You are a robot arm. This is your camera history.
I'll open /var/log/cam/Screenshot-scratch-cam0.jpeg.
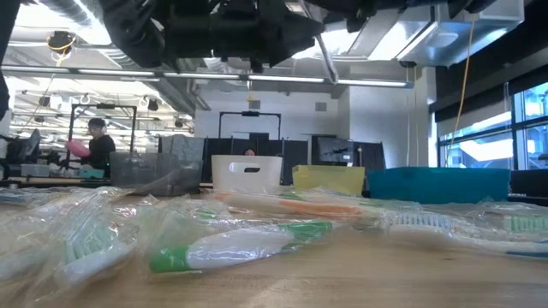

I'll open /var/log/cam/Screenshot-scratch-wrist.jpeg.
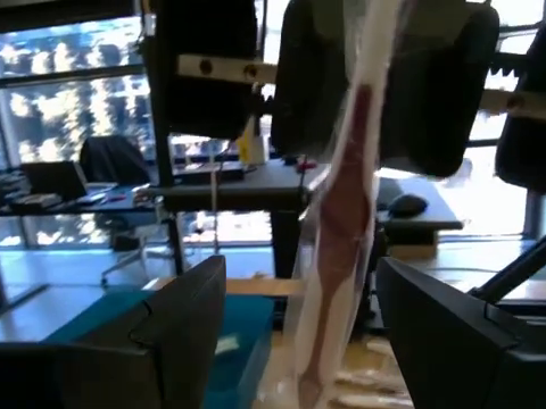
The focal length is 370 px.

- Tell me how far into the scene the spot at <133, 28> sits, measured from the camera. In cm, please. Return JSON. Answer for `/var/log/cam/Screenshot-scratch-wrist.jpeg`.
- {"value_cm": 302.1}
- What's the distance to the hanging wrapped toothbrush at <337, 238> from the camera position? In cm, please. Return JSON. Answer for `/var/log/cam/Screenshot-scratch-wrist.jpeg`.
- {"value_cm": 9.1}
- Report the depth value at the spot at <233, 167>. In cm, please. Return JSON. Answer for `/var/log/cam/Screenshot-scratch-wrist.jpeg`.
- {"value_cm": 108.6}
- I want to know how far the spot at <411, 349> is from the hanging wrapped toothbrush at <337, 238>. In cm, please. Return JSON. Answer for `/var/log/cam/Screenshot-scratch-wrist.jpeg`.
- {"value_cm": 3.1}
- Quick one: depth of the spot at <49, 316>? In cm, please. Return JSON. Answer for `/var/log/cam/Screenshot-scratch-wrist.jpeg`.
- {"value_cm": 235.3}
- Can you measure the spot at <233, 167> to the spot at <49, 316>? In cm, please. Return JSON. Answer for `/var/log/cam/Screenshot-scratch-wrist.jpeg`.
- {"value_cm": 203.2}
